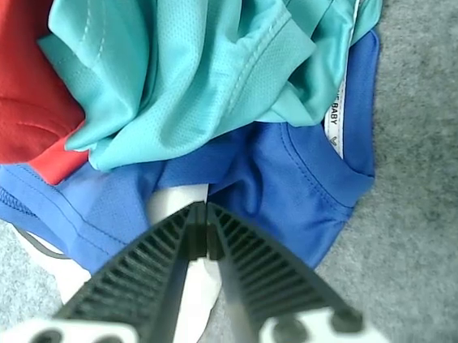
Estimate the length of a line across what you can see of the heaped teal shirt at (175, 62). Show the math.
Real span ≈ 14.0 cm
Edges: (51, 62), (346, 62)
Span in pixels = 346 − 51 = 295 px
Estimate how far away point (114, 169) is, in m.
0.161
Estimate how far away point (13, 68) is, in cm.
12.5
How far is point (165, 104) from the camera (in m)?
0.142
